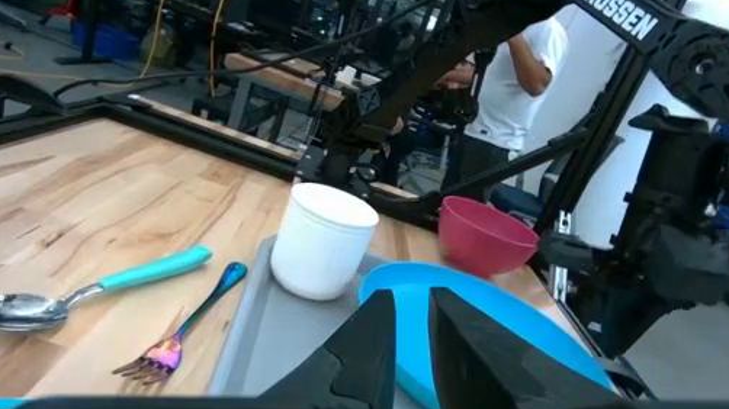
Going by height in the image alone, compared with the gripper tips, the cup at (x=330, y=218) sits higher.
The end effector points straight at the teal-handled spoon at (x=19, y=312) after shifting 230 mm to the left and 92 mm down.
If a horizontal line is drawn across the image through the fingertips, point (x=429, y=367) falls below it.
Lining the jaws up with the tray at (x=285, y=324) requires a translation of 87 mm to the left and 160 mm down.
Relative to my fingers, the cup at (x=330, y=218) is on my left.
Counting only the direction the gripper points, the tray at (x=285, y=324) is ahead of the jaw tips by 254 mm.
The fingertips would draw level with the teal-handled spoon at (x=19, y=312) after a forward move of 155 mm.
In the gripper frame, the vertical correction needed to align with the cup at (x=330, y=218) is 78 mm down.
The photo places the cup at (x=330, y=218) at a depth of 414 mm.
